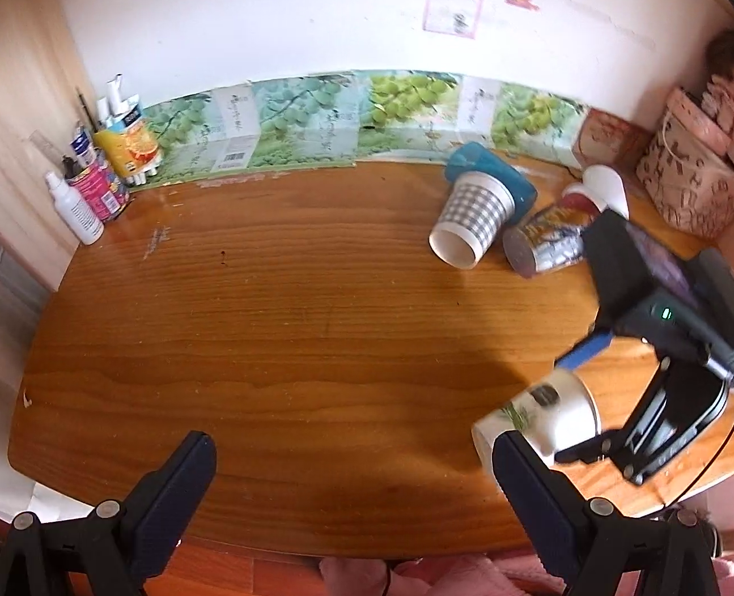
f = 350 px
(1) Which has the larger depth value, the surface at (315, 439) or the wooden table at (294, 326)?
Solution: the wooden table at (294, 326)
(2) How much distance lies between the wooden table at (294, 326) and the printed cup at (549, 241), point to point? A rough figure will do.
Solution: 26 cm
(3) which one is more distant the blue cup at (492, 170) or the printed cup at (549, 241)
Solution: the blue cup
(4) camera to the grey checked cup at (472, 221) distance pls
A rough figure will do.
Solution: 32 cm
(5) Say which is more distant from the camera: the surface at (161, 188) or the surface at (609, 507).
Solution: the surface at (161, 188)
